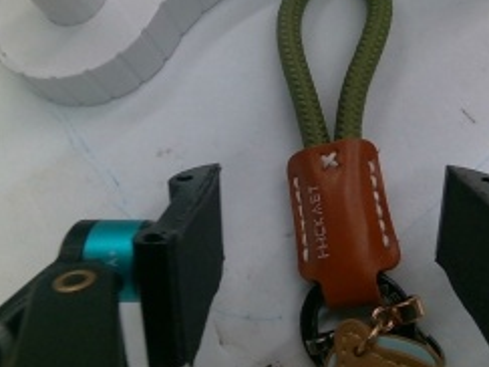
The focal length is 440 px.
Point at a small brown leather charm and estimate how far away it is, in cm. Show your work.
Location: (347, 247)
Edges: (335, 143), (354, 305)
Span in the image = √((354 - 335)² + (305 - 143)²) = 163 px
True span ≈ 3.9 cm
Distance from the camera = focal length · true span / span in the image = 440 · 3.9 / 163 = 10.5 cm
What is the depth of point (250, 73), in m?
0.132
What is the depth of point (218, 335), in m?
0.113
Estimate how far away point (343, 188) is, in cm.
10.6
